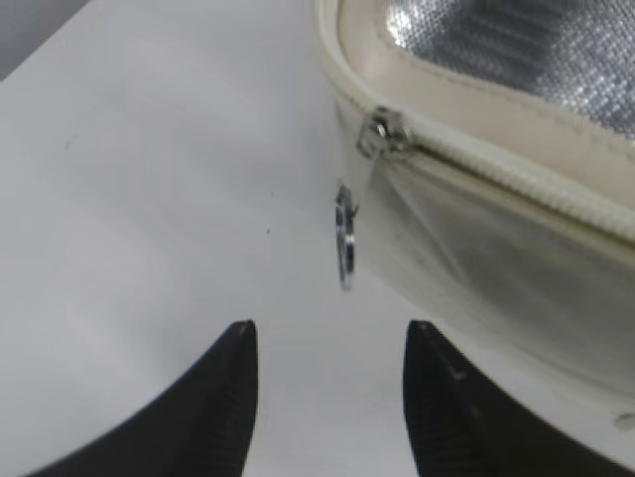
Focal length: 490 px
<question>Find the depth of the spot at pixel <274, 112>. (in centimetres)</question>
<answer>26.9 centimetres</answer>
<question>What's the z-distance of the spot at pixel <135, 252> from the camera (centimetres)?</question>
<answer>24.9 centimetres</answer>
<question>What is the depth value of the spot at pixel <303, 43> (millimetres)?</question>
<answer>285 millimetres</answer>
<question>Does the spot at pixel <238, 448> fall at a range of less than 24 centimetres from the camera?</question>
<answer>Yes</answer>
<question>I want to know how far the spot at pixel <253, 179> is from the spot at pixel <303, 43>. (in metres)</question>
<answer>0.091 metres</answer>
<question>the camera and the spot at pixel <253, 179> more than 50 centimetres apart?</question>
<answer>No</answer>
